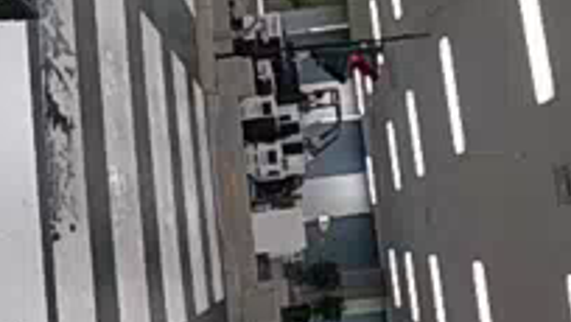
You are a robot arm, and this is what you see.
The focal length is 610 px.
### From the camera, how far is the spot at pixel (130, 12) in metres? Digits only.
3.93

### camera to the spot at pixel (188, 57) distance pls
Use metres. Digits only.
6.00

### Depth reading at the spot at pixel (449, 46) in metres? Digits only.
6.52

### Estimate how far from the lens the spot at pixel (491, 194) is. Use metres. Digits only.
5.64

